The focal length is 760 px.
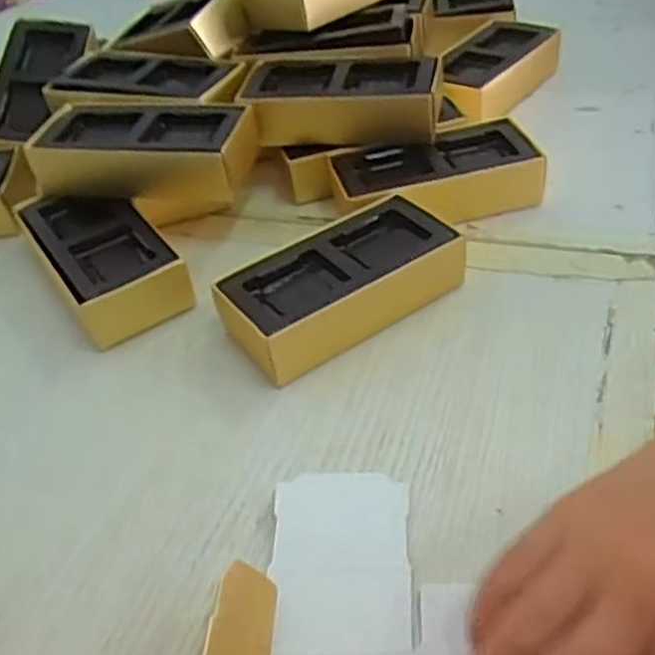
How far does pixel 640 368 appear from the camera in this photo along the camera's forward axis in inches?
13.09

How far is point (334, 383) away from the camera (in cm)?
35.2

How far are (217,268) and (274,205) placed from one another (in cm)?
5.7

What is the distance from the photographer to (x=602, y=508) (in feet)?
0.740

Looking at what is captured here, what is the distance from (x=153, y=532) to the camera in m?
0.307

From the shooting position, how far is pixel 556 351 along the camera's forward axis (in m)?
0.348

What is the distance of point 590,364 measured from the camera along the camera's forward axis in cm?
33.8

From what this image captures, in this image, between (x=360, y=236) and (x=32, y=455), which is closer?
(x=32, y=455)

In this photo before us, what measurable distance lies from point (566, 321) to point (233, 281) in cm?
16.2

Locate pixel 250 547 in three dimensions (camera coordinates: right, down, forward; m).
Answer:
(-0.029, 0.084, 0.294)

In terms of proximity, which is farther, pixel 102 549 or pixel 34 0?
pixel 34 0

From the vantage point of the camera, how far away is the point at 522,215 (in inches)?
16.72

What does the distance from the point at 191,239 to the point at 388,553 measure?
0.793 feet

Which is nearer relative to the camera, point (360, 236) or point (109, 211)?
point (360, 236)

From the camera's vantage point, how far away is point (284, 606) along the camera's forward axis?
0.271 metres

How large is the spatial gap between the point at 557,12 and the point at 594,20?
36 mm

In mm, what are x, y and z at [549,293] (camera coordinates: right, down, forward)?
(113, -17, 381)

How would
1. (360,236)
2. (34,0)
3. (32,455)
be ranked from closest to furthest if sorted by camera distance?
(32,455)
(360,236)
(34,0)

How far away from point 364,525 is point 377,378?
0.079 m

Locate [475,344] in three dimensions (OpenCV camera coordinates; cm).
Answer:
(7.0, 0.8, 35.8)

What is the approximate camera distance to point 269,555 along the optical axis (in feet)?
0.942

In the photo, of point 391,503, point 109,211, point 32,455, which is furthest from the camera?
point 109,211

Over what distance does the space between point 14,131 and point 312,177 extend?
21.0 cm
